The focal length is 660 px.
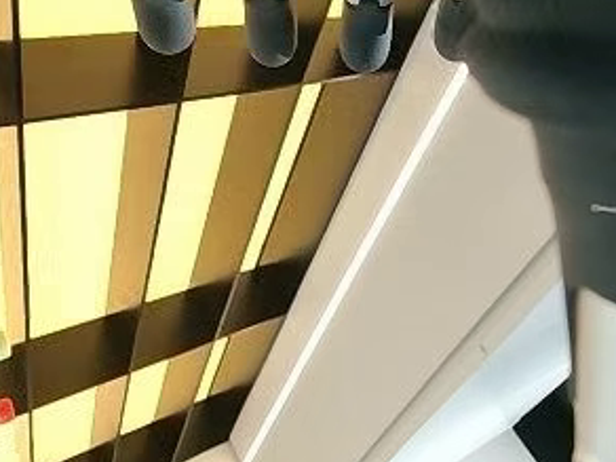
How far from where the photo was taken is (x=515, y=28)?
0.212 ft

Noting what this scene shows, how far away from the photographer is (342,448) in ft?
3.685

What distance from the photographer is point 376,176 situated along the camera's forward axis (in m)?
0.939

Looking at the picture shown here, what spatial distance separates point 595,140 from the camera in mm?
64

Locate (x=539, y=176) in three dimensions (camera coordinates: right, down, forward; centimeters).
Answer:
(26.0, -6.3, 73.8)

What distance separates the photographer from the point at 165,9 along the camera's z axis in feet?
0.529

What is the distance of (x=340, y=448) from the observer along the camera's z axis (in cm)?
112.9

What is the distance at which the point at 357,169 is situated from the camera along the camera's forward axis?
3.172ft

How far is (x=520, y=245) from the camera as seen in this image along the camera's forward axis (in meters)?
0.771

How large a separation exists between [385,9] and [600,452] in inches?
5.35

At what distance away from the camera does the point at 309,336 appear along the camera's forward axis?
3.727 feet

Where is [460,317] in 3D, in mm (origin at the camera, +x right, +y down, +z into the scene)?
(199, 112, 865)

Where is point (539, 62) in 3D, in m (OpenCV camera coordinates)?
(0.023, -0.017, 0.064)
